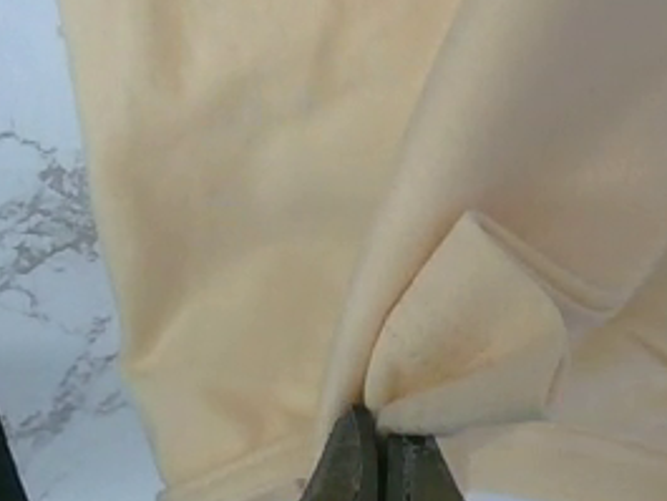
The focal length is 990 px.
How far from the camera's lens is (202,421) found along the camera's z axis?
0.902 ft

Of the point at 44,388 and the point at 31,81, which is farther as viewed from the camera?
the point at 44,388

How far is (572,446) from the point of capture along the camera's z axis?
27.7 centimetres

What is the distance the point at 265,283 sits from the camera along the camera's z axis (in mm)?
268

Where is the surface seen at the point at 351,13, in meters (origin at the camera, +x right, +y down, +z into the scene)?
(0.005, -0.055, 0.234)

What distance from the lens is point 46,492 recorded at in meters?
0.34

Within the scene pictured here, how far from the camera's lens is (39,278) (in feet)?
0.97

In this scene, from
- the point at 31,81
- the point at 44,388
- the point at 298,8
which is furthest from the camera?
the point at 44,388

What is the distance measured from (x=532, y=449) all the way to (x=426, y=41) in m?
0.12

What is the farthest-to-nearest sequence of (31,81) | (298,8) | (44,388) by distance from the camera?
(44,388) > (31,81) > (298,8)

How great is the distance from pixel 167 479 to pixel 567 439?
0.11 m

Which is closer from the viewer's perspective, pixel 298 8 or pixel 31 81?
pixel 298 8

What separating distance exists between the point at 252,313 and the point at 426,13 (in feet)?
0.30

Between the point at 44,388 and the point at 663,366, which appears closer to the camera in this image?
the point at 663,366

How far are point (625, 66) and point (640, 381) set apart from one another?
0.09 m

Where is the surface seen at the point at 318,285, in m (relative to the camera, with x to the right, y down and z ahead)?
(-0.004, 0.010, 0.265)

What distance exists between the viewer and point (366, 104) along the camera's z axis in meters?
0.24

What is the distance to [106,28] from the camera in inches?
9.83

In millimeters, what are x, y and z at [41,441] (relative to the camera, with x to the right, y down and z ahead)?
(-97, 64, 331)

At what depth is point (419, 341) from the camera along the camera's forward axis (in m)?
0.15

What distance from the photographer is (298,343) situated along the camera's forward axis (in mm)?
269

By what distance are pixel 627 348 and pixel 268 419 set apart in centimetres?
9.9

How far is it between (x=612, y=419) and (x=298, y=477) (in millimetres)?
87
